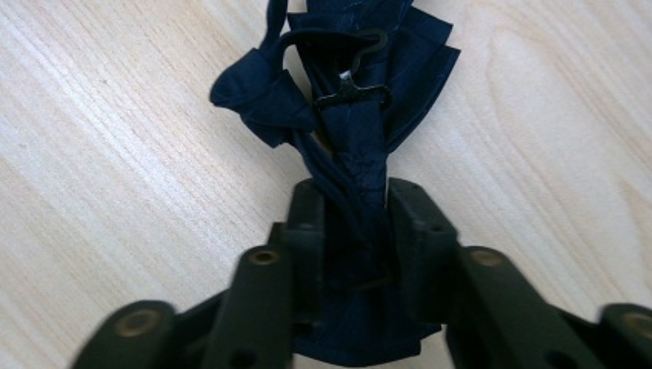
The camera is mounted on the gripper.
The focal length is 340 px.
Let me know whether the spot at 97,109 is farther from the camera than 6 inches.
No
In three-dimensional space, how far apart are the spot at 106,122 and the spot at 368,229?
3.6 inches
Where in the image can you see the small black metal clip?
349,91
